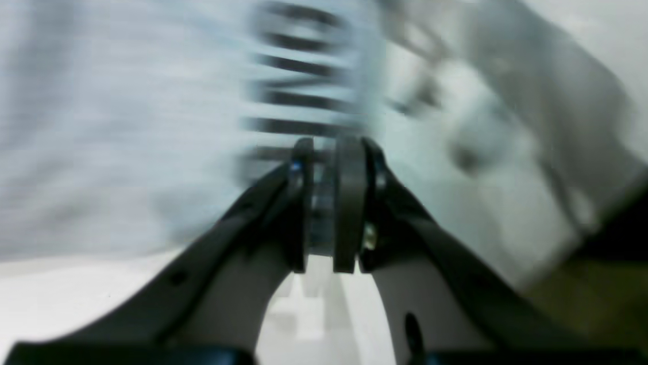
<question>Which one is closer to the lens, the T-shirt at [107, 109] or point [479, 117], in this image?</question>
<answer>the T-shirt at [107, 109]</answer>
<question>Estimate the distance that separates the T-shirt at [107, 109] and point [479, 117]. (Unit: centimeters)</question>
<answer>20.7 cm</answer>
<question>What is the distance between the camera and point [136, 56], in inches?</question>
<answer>6.3 in</answer>
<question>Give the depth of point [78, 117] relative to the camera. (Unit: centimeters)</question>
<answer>15.2 cm</answer>
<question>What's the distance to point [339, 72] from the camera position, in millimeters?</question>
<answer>179 mm</answer>
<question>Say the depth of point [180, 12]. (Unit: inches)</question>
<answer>6.6 in</answer>
